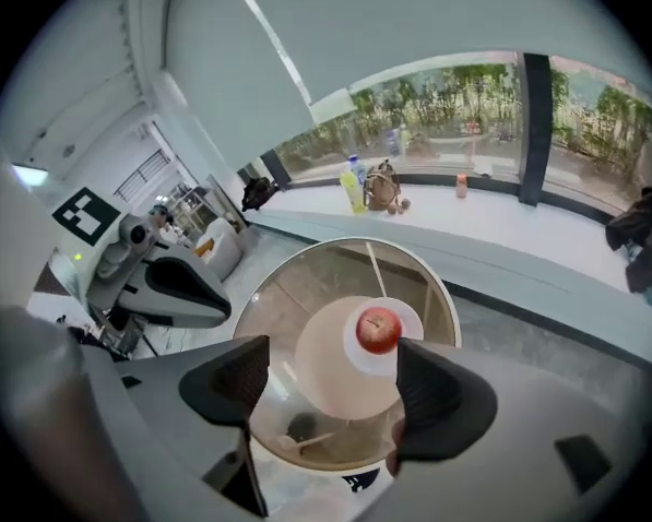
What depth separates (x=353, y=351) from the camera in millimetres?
308

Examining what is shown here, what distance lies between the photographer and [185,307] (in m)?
0.13

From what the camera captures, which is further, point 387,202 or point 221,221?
point 221,221

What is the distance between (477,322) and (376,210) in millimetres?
713

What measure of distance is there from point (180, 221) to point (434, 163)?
5.51 metres

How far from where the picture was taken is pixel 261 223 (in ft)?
6.84

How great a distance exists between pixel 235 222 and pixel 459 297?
10.819 feet

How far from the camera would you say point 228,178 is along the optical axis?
1.98 metres

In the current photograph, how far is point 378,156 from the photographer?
33.30 inches

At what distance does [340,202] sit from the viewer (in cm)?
90.4

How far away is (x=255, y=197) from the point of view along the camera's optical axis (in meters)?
1.57

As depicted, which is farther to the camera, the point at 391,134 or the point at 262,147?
the point at 262,147

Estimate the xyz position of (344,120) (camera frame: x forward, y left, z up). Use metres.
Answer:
(0.773, -0.104, 0.811)

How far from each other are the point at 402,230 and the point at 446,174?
35.5cm

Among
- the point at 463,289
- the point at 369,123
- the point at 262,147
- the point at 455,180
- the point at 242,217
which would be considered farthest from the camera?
the point at 242,217

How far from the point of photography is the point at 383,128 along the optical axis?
2.248 feet

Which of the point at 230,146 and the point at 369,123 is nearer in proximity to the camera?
the point at 369,123

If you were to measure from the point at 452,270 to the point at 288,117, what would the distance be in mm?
1150

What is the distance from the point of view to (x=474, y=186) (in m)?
0.52

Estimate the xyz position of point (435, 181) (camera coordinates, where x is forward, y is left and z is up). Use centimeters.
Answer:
(64.0, -51.1, 37.0)

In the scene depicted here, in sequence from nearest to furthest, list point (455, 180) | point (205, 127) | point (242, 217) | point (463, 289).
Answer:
point (455, 180) → point (463, 289) → point (205, 127) → point (242, 217)

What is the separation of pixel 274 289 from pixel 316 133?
106.5cm

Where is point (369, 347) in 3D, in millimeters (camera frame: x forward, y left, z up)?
(253, -72, -145)
